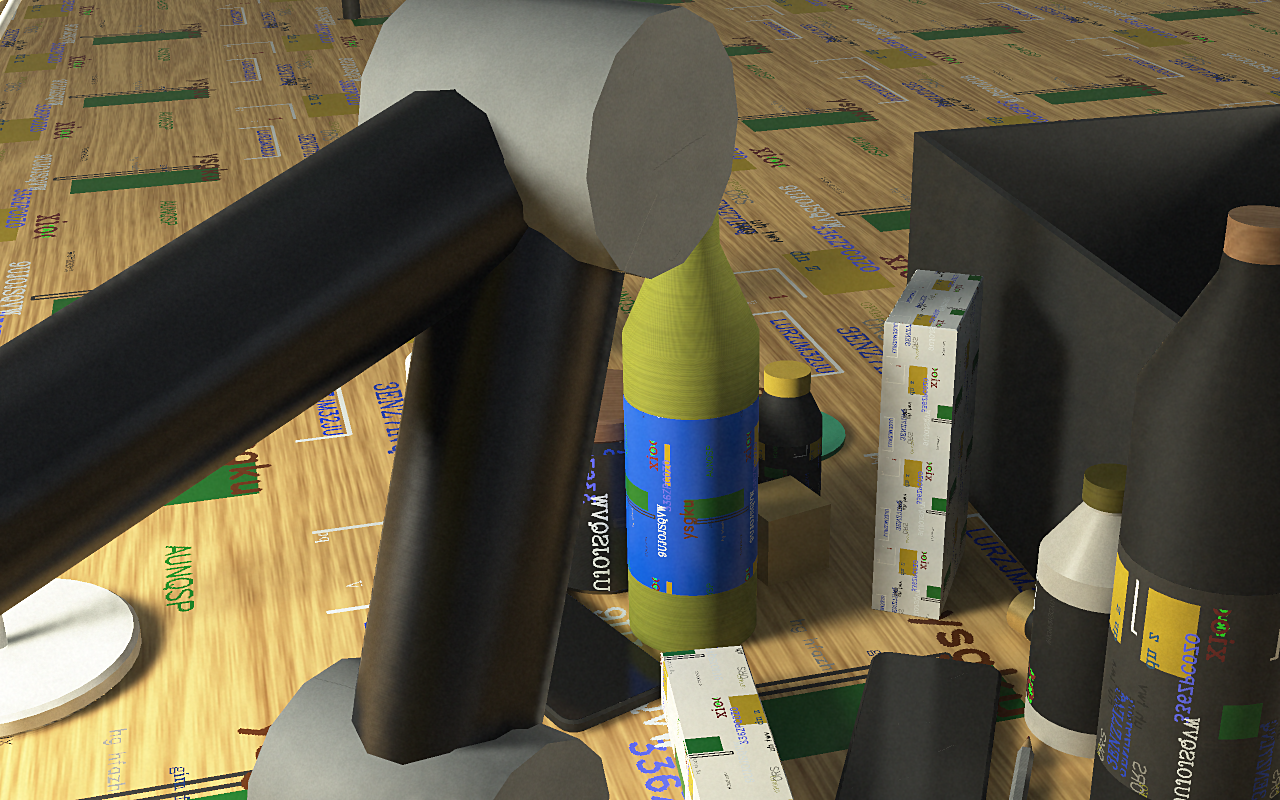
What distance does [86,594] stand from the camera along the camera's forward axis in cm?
101.4

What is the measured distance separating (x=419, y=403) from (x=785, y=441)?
0.53 metres

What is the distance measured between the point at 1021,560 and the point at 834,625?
0.14 m

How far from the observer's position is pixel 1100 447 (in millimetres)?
928

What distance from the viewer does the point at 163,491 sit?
0.51 metres

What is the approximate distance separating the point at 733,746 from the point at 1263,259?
0.34 metres

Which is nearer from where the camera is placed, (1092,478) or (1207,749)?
(1207,749)

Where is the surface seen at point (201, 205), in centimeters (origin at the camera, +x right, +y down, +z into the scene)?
(-46.3, -20.6, 176.9)

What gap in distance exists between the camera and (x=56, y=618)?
98.9 cm

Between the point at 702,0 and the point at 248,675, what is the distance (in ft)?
6.48

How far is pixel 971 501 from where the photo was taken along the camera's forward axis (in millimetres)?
1127

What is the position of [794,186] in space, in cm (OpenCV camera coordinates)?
(16.5, -22.8, 179.0)

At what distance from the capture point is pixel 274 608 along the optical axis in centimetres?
102.2

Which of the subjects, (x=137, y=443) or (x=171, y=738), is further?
(x=171, y=738)

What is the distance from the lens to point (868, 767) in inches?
33.59

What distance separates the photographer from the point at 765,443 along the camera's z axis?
3.511 feet

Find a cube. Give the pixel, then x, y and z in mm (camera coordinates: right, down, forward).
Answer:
(791, 531), at (93, 81, 1027)

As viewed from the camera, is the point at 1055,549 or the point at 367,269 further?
the point at 1055,549

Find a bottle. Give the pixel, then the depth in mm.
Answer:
(692,455), 912 mm
